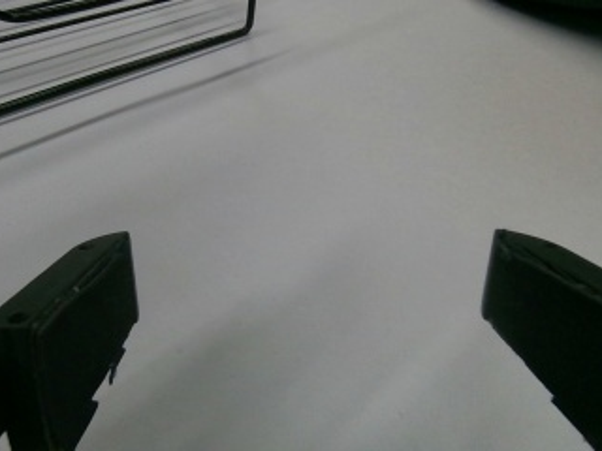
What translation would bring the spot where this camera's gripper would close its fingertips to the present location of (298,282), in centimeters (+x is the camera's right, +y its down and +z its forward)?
(-0.1, 1.4, 3.8)

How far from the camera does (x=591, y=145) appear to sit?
0.23 meters

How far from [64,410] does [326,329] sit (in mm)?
93

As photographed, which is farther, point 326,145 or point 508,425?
point 326,145

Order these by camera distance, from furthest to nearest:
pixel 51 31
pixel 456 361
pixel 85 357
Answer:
pixel 51 31 > pixel 456 361 > pixel 85 357

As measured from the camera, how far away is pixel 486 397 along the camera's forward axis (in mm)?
138

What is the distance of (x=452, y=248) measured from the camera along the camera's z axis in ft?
0.56

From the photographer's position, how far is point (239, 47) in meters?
0.23

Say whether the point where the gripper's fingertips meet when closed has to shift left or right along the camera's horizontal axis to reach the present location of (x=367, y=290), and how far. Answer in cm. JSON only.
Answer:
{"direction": "right", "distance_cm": 2.4}

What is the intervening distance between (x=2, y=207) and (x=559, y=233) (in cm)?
23.1

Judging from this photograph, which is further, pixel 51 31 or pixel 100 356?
pixel 51 31

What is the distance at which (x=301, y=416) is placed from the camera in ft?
0.41

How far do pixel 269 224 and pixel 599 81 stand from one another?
9.30 inches

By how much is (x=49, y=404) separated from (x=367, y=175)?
0.15 meters

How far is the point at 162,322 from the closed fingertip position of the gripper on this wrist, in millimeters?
57

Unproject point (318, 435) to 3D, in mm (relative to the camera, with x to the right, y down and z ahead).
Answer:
(5, 63, 123)

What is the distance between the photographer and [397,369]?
139 mm

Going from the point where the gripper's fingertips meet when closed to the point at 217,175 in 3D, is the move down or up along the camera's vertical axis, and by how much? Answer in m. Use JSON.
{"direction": "up", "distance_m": 0.029}

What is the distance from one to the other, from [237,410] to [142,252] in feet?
0.22

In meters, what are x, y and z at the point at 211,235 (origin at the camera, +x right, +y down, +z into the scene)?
(-0.035, 0.004, 0.157)

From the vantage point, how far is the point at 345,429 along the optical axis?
12.5 cm

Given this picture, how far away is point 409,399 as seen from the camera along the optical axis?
0.13m

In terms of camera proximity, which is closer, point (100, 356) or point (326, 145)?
point (100, 356)

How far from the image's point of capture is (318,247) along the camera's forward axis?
0.532 ft

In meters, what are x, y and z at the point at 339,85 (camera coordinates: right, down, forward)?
(0.021, -0.077, 0.225)

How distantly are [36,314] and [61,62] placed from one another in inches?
7.70

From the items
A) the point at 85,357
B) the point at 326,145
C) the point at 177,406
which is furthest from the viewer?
the point at 326,145
